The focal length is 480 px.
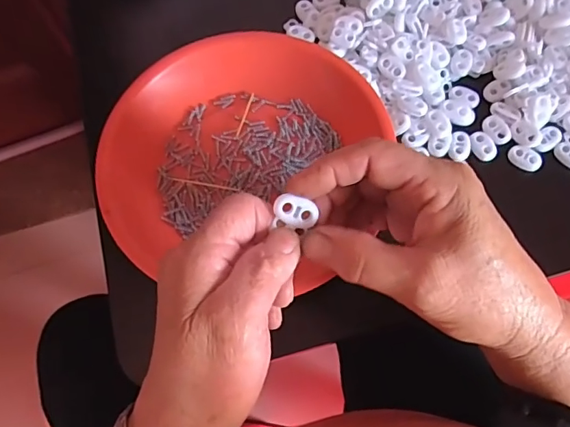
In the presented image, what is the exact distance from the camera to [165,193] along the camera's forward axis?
1.114 feet

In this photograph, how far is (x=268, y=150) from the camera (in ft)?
1.139

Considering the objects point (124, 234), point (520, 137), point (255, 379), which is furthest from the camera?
point (520, 137)

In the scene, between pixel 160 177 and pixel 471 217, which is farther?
pixel 160 177

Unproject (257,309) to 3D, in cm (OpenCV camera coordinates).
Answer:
(-1.2, 4.0, 20.3)

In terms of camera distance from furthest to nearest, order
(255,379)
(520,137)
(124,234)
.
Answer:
(520,137) > (124,234) > (255,379)

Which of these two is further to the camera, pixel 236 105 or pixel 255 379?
pixel 236 105

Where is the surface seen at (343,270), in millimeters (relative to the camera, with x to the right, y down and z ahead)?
(27, 26, 221)

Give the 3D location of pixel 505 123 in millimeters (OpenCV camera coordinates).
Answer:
(158, -65, 344)

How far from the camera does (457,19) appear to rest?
1.183 feet

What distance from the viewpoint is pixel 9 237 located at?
118.5 centimetres

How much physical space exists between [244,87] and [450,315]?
235 mm

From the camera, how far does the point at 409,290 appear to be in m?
0.209

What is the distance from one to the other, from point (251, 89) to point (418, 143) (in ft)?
0.427

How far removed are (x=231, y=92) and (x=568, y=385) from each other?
0.933 feet

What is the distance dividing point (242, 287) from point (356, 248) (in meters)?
0.054

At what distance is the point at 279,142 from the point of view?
0.349m

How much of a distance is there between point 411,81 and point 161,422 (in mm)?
278

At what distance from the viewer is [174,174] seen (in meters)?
0.345

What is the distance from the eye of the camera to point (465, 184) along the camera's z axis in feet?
0.698

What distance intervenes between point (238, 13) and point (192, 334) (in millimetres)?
360

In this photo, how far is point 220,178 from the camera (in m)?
0.341
